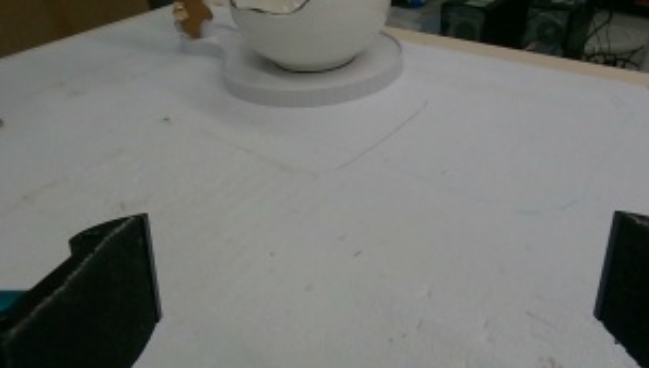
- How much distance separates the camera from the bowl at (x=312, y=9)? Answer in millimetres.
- Its depth is about 345 mm.
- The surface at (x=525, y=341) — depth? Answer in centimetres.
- Around 19 cm.
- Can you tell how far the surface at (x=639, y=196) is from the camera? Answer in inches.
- That's 10 in.
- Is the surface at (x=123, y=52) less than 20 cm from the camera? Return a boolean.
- false
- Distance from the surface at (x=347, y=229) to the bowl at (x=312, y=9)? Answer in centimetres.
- 18 cm
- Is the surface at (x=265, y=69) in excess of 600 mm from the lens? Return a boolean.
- false
